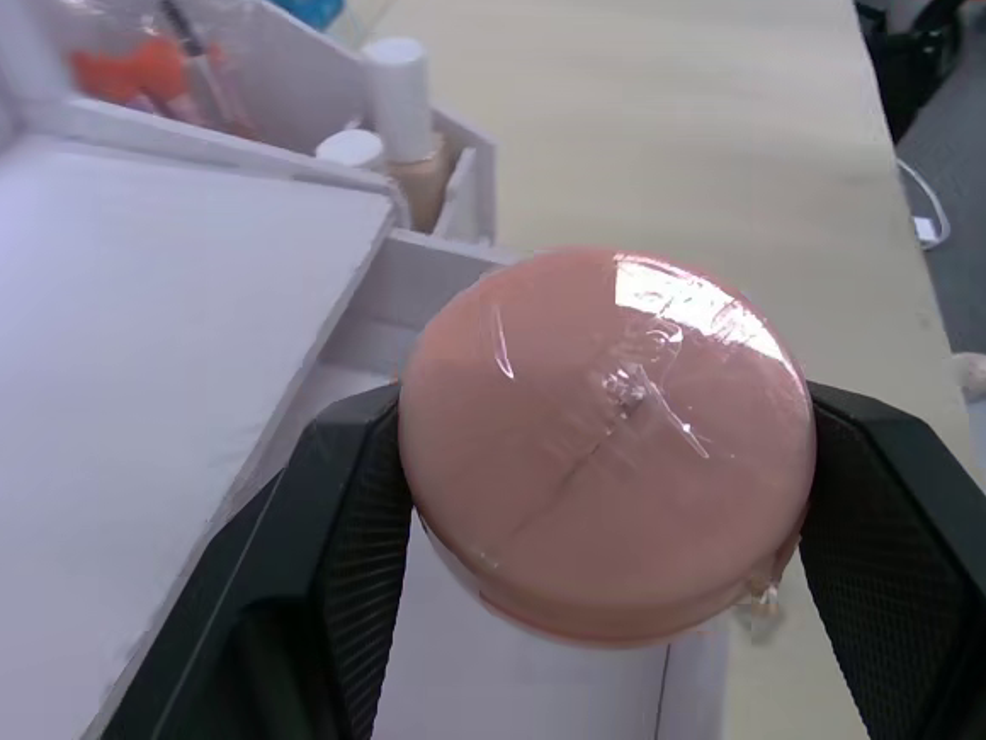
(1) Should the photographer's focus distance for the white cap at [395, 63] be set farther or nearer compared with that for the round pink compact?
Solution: Farther
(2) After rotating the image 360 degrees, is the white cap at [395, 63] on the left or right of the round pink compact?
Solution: Left
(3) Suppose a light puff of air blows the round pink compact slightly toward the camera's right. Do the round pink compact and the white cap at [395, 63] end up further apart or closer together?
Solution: Further apart
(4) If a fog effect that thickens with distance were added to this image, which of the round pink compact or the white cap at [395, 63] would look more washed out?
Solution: The white cap
